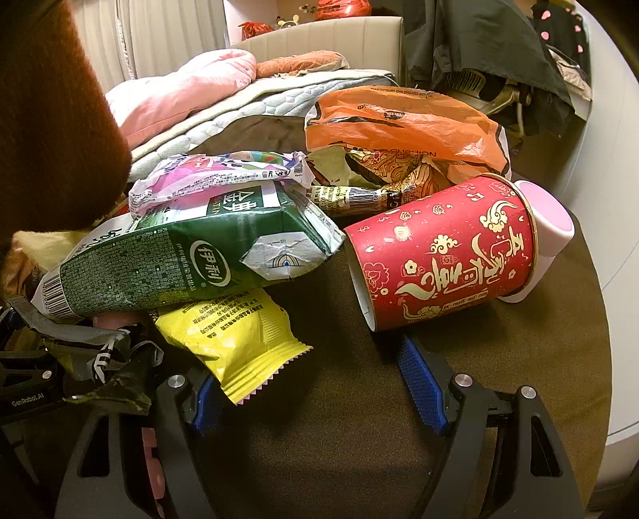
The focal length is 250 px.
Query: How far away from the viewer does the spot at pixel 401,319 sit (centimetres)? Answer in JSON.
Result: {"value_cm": 10.0}
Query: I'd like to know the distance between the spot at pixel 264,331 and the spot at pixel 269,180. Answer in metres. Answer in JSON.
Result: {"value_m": 0.063}
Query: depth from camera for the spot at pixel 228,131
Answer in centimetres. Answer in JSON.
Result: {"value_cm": 30.3}
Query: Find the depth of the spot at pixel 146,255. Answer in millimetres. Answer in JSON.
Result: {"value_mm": 77}
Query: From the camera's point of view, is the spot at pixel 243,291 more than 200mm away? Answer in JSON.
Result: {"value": false}
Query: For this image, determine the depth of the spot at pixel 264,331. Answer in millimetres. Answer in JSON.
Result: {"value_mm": 91}
